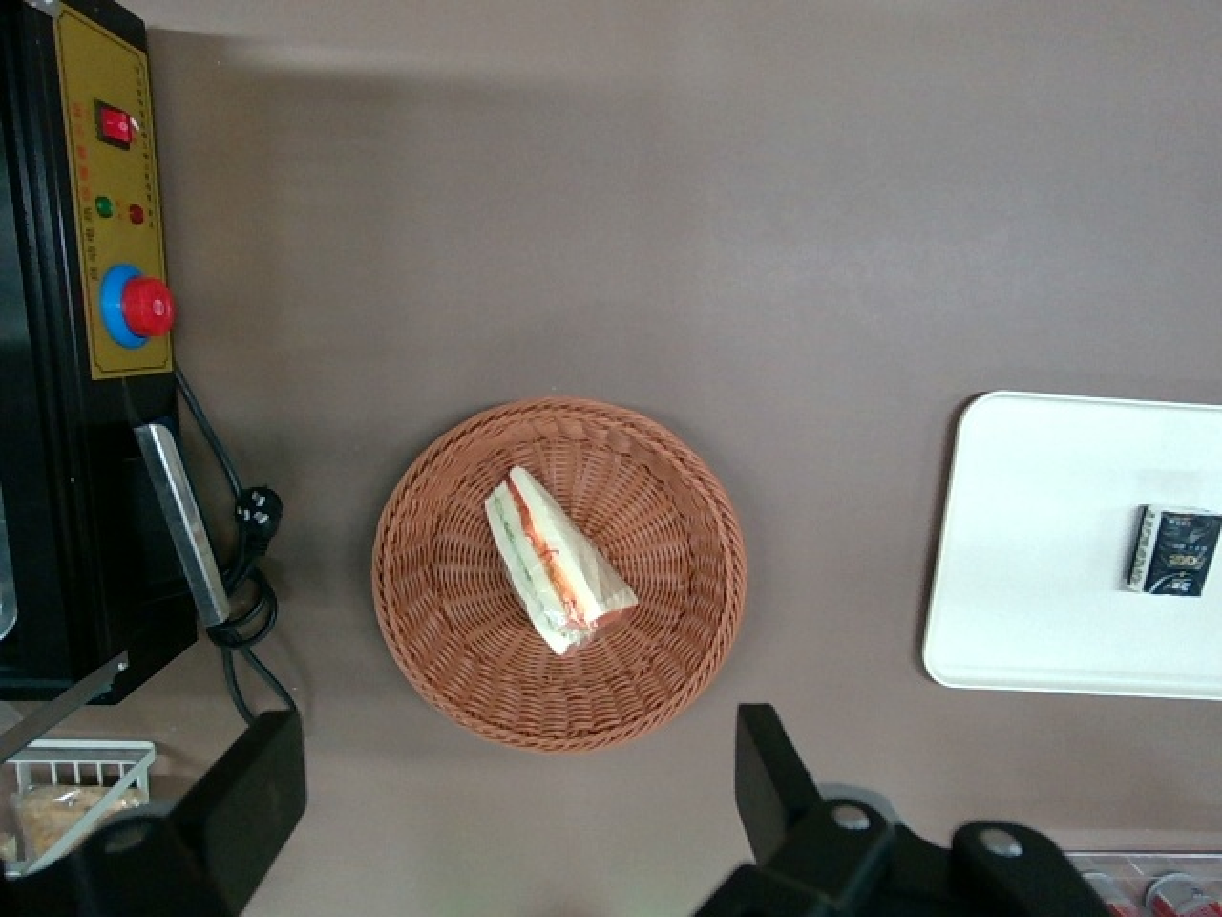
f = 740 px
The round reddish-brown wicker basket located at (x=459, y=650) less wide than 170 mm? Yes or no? no
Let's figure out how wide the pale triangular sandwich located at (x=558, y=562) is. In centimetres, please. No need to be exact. Approximately 7 cm.
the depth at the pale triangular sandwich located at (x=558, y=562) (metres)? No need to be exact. Close to 0.53 m.
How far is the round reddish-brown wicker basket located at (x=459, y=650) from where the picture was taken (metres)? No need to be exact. Estimated at 0.63 m.
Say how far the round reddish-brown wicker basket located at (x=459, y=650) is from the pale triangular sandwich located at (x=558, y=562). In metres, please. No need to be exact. Looks like 0.16 m.
